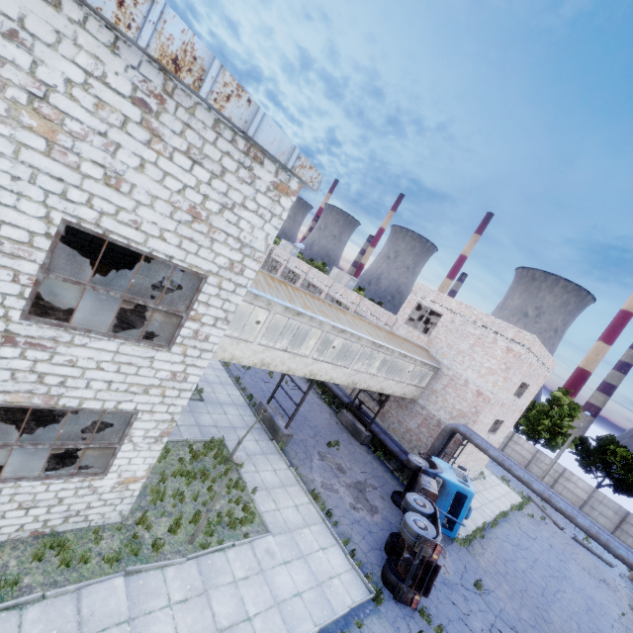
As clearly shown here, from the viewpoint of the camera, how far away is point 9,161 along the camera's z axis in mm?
4957

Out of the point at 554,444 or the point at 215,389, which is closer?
the point at 215,389

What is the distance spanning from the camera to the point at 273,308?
12.4 meters

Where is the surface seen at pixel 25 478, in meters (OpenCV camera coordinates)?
(-6.73, 3.73, 7.31)

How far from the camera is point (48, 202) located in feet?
17.8

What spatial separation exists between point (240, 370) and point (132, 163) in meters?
18.9

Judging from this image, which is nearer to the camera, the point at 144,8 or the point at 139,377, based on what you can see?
the point at 144,8

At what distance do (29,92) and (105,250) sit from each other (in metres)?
10.7

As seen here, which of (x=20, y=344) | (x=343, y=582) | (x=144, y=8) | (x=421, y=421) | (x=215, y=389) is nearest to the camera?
(x=144, y=8)

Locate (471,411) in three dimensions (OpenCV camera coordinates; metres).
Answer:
(10.48, 6.46, 21.44)

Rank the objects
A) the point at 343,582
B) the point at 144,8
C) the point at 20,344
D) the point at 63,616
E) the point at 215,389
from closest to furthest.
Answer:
the point at 144,8
the point at 20,344
the point at 63,616
the point at 343,582
the point at 215,389

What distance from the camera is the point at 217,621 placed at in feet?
27.5

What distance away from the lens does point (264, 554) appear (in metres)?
10.8

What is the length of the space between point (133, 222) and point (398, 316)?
930 inches

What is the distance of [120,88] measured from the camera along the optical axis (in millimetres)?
5305

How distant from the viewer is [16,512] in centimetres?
749

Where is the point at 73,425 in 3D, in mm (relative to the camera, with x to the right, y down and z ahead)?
(-8505, 3828, 11086)

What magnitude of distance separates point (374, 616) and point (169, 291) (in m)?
14.3

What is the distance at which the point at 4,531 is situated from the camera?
24.7 feet

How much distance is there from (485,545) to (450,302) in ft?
52.0

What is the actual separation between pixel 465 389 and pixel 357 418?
9167mm

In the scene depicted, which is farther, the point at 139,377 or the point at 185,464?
the point at 185,464

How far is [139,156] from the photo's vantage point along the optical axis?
19.2ft
